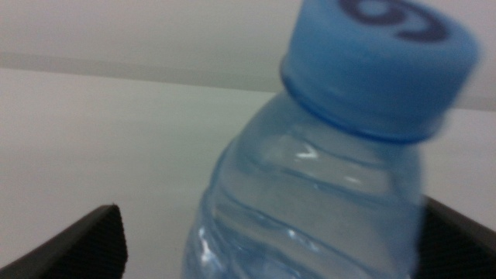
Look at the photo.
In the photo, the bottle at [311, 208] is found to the right of the gripper.
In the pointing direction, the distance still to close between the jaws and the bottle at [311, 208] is 10.1 cm.
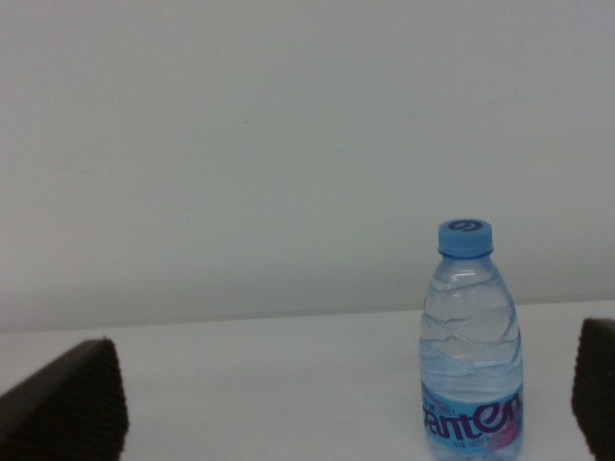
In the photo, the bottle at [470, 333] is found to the right of the gripper.
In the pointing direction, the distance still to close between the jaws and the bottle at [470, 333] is 20.1 cm.
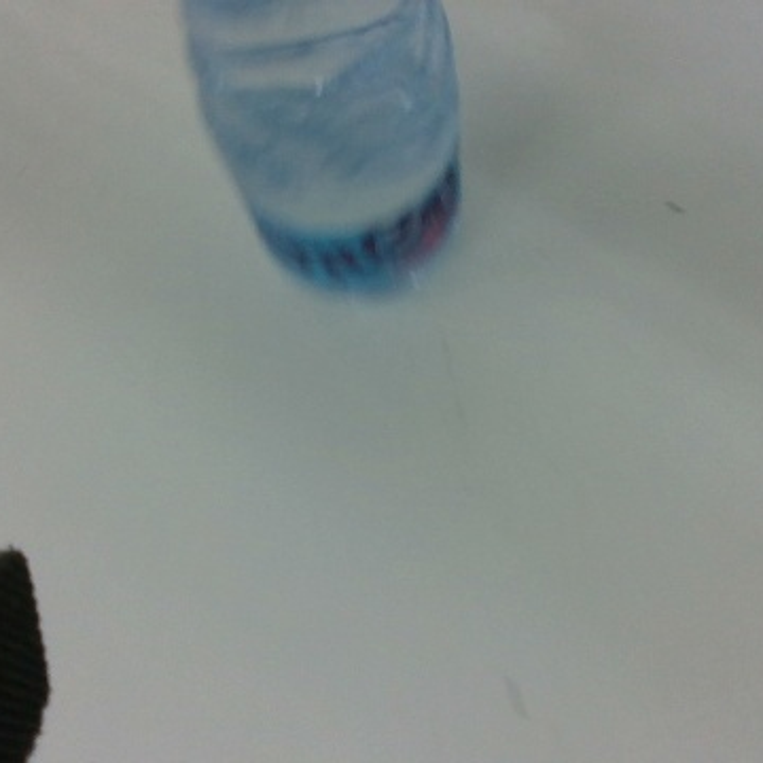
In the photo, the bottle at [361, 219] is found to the left of the gripper.
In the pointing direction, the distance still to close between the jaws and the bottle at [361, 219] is 17.4 cm.
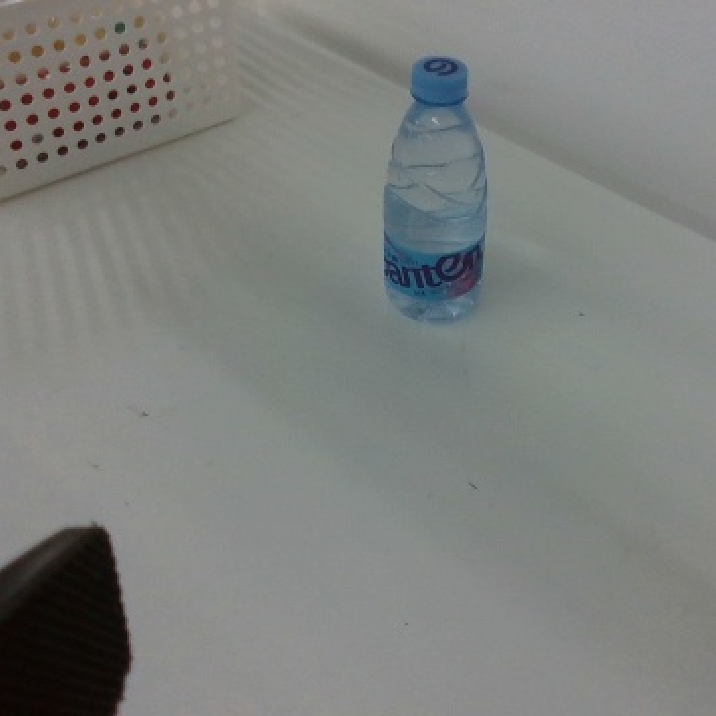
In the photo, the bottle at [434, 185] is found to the left of the gripper.
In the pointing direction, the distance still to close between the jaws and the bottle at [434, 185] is 41.9 cm.
